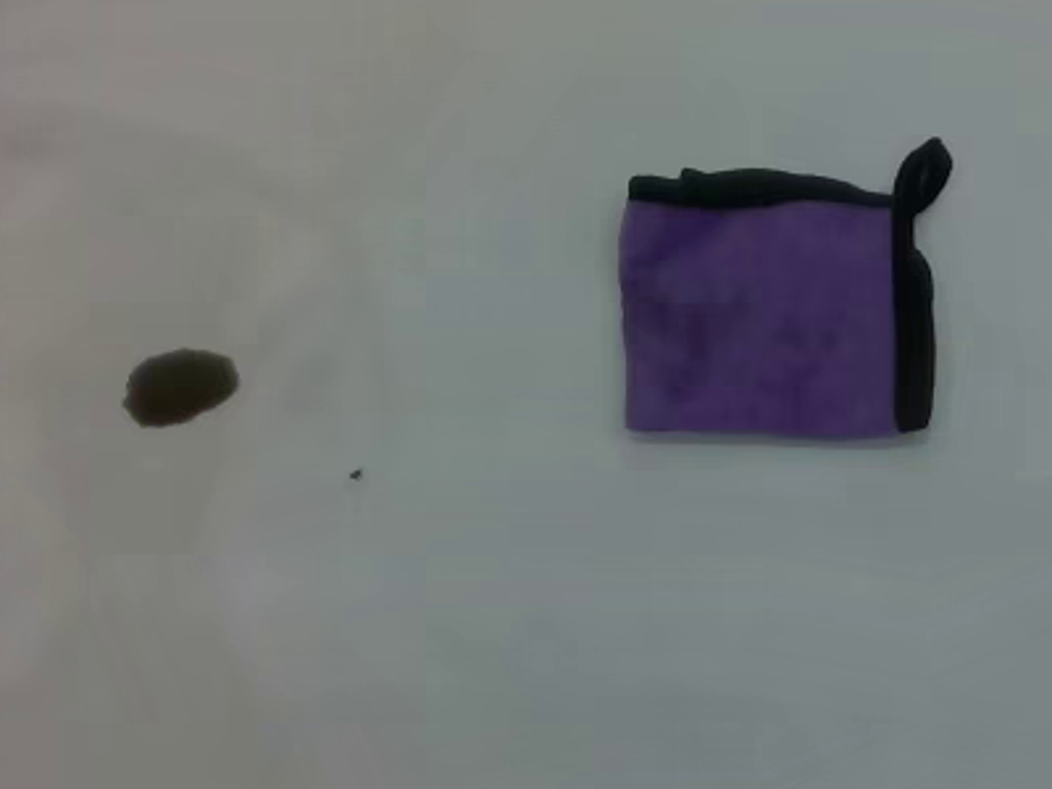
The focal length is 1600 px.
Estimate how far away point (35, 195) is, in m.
0.657
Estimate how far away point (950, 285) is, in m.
0.609
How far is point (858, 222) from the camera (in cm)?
62.1
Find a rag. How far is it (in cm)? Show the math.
Pixel: (764, 316)
Endpoints: (621, 290), (932, 290)
Size in the image = 932 - 621 = 311 px
True size ≈ 11.8 cm
Depth = focal length * true size / size in the image = 1600 * 11.8 / 311 = 60.7 cm
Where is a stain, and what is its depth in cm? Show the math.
Pixel: (180, 387)
Endpoints: (125, 400), (237, 372)
Size in the image = sqrt((237 - 125)^2 + (400 - 372)^2) = 115 px
True size ≈ 4.2 cm
Depth = focal length * true size / size in the image = 1600 * 4.2 / 115 = 58.4 cm
